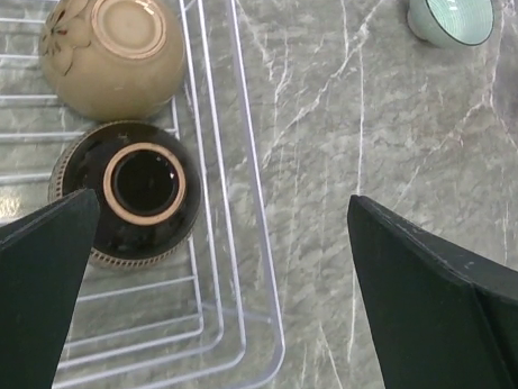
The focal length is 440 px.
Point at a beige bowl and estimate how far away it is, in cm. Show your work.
Location: (111, 41)
Endpoints: (39, 51), (183, 51)
Size in the image = 183 - 39 = 144 px
True size: about 10.3 cm
Depth = focal length * true size / size in the image = 440 * 10.3 / 144 = 31.5 cm
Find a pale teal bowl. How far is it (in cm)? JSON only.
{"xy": [451, 6], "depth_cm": 53.4}
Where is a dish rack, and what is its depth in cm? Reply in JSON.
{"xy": [171, 337], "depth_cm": 35.2}
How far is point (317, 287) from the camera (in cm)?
41.6
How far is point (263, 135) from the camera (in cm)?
42.5
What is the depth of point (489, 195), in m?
0.541
